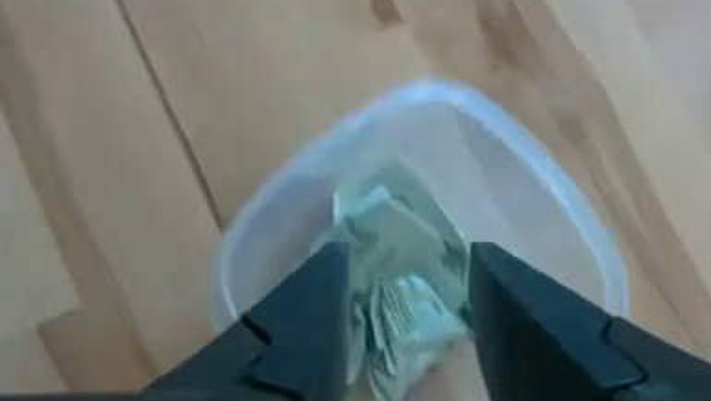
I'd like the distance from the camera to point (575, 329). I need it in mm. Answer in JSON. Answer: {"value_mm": 74}
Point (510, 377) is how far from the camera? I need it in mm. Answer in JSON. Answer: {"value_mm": 87}
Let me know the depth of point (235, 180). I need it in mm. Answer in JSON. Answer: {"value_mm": 189}
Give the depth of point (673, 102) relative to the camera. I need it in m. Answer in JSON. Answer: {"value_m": 0.224}
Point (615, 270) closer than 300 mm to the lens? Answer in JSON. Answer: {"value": true}
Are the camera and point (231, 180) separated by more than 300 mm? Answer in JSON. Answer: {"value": false}
